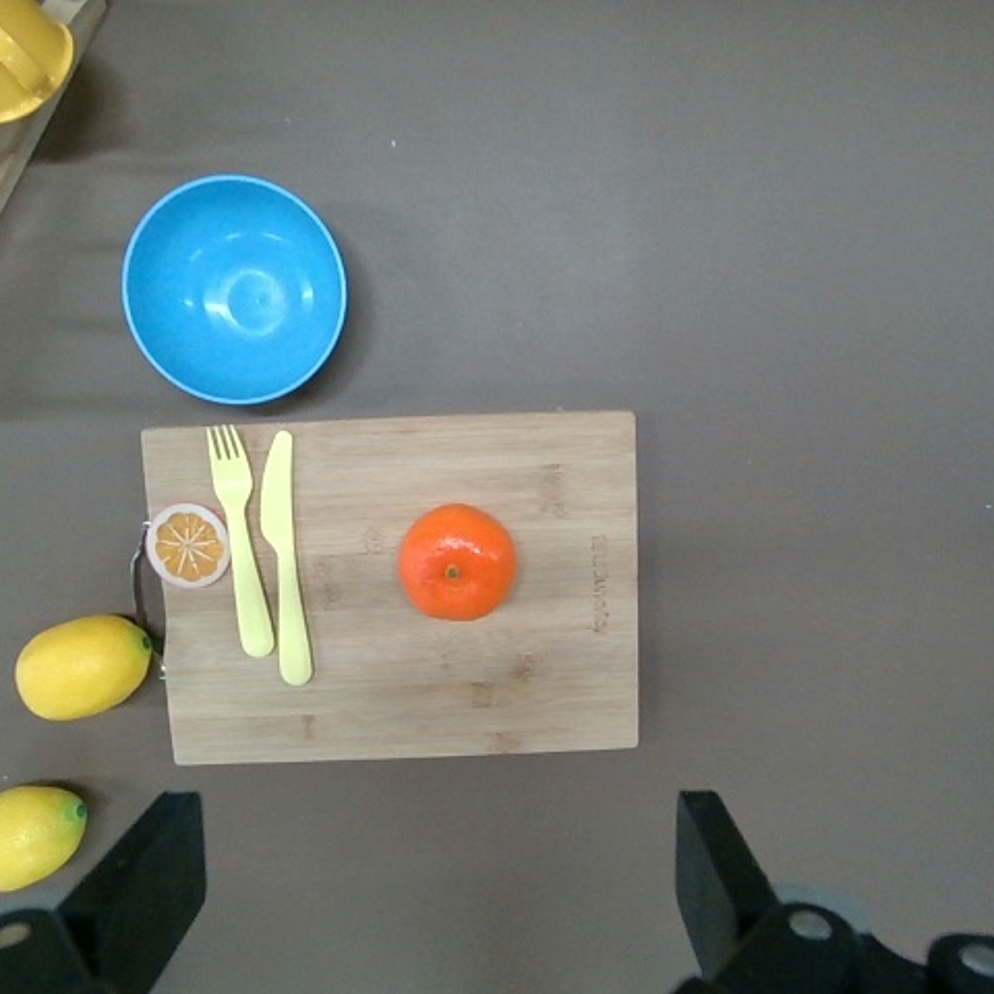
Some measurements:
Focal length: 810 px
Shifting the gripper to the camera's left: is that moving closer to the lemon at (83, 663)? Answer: yes
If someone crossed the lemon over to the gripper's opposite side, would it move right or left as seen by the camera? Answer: right
